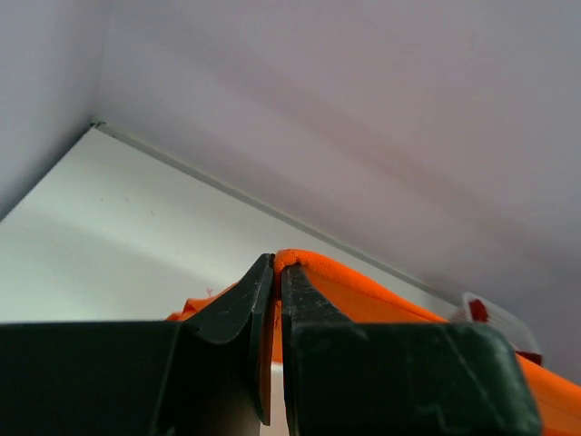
what's the gap in depth from point (230, 304) to point (560, 95)
513 millimeters
What's the distance from my viewpoint to point (346, 97)?
655 millimeters
i need the depth for point (201, 225)
709 millimeters
From the camera, how far is point (538, 240)?
847 millimeters
